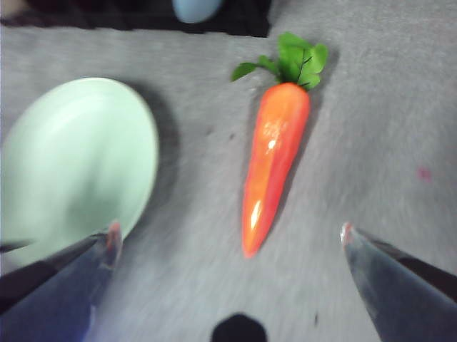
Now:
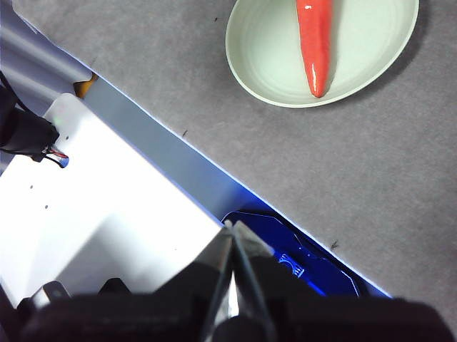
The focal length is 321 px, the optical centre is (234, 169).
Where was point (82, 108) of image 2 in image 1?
out of view
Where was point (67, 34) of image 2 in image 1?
out of view
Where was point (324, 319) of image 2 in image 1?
on the gripper
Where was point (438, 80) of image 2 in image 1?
[200, 201]
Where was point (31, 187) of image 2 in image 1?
out of view
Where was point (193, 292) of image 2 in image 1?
on the gripper
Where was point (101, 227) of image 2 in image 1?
out of view
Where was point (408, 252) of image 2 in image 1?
out of view
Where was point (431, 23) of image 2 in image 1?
[183, 143]
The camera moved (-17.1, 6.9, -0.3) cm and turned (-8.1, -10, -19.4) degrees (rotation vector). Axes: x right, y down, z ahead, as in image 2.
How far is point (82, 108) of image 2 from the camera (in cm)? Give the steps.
Same point in image 1: out of view, so can't triangulate
Depth by eye ≈ 48.0 cm
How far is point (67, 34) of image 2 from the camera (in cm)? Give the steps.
Same point in image 1: out of view, so can't triangulate
Depth by eye ≈ 53.1 cm
